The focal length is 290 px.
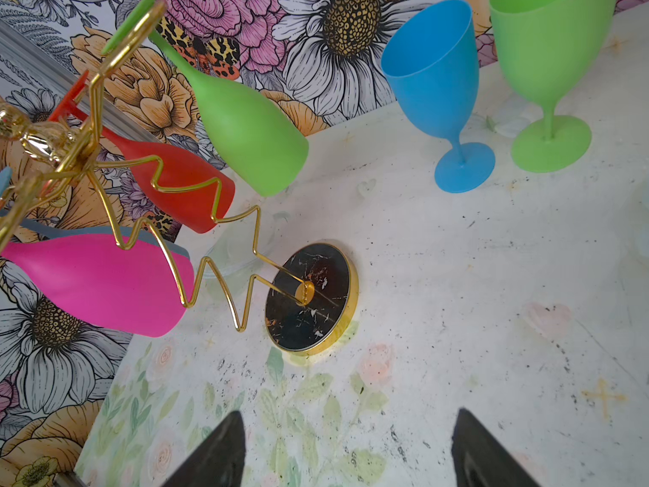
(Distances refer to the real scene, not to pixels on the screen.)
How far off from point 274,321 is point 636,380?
385 millimetres

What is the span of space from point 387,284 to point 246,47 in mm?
470

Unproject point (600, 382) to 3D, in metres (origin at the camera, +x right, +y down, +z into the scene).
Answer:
(0.220, 0.103, 0.202)

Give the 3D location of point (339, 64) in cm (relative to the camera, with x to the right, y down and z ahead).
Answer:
(2.9, -29.0, 51.8)

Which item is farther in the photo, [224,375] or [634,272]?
[224,375]

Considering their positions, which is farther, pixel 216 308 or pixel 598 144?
pixel 216 308

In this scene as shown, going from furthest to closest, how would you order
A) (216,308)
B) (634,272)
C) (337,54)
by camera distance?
1. (216,308)
2. (337,54)
3. (634,272)

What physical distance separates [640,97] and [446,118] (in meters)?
0.210

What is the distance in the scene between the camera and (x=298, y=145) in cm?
32.2

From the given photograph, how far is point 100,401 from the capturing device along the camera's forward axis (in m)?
0.697

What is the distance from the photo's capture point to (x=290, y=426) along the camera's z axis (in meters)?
0.350

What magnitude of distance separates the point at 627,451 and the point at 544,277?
0.134m

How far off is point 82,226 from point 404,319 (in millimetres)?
765

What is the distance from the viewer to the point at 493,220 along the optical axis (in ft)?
1.028

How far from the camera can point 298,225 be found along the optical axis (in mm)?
521

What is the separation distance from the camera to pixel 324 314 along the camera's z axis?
37.1 cm

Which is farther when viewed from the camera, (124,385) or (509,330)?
(124,385)

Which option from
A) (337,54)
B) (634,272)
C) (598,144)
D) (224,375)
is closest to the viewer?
(634,272)

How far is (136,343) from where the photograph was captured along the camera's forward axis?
68.2 centimetres

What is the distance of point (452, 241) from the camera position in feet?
1.089

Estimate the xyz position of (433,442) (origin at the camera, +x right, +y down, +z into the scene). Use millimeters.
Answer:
(104, 177, 253)

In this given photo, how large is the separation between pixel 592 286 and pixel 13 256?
0.462 m

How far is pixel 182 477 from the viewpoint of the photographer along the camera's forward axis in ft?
0.217
